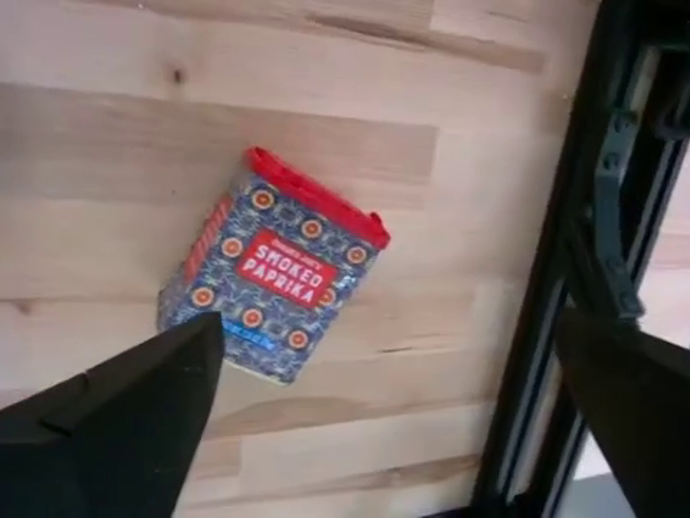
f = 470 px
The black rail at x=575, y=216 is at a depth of 25 centimetres.
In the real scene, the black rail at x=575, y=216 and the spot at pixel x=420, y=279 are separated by 9 centimetres, point to point.
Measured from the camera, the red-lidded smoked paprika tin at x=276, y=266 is 19 centimetres away.
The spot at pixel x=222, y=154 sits 21 centimetres from the camera.
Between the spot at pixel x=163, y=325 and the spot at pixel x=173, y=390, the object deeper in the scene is the spot at pixel x=163, y=325.
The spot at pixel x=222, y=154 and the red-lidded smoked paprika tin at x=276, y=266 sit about 6 centimetres from each other.
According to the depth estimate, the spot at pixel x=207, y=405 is 10 centimetres from the camera.
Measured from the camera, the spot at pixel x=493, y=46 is 23 centimetres away.
